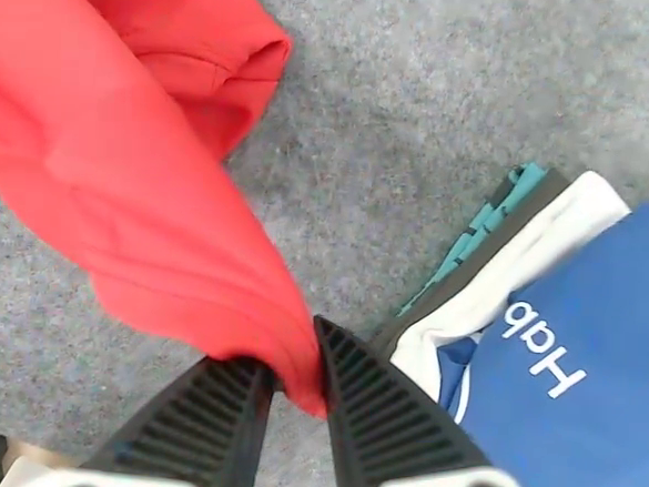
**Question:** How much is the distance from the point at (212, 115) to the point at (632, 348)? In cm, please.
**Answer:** About 22.2 cm.

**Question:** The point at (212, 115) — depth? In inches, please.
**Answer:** About 9.0 in.

